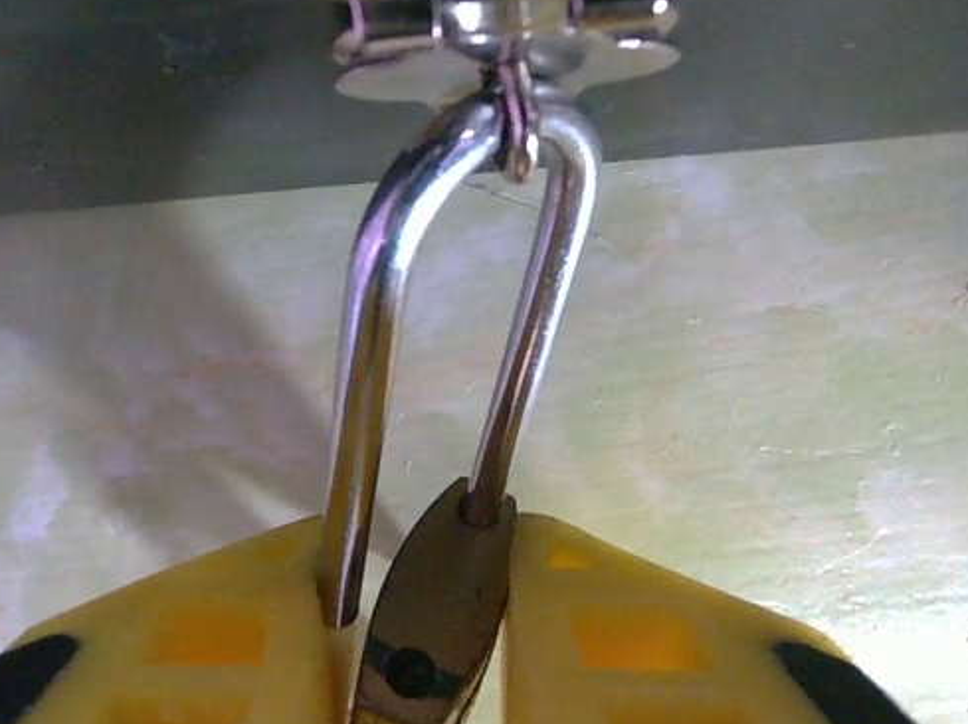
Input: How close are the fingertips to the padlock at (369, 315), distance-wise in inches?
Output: 1.5
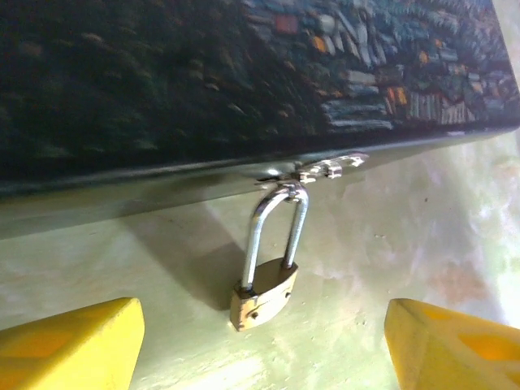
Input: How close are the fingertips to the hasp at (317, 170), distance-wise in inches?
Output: 1.6
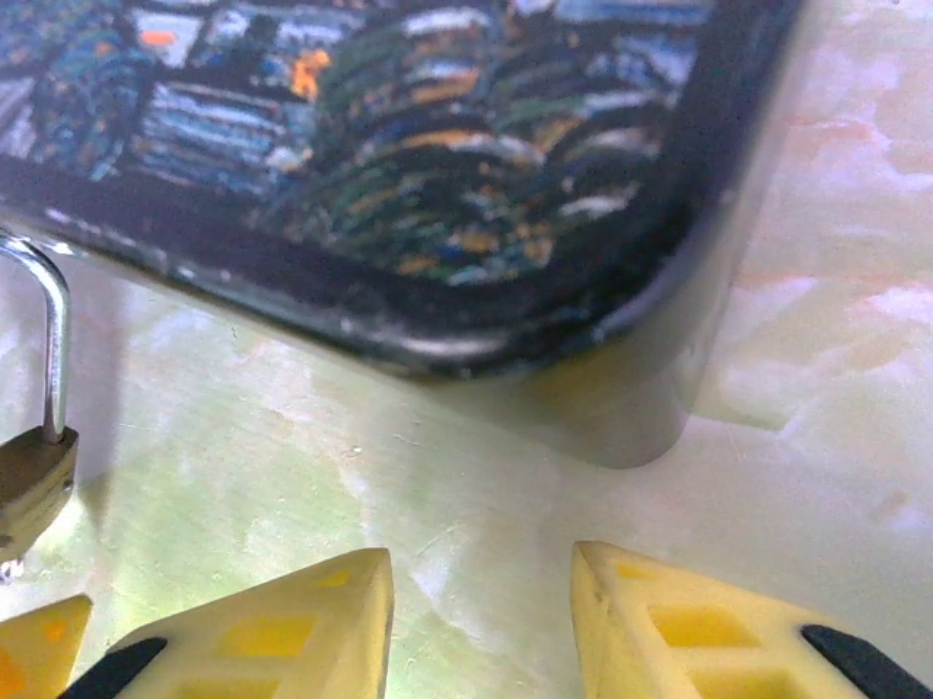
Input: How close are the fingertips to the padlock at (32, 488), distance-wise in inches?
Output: 4.3
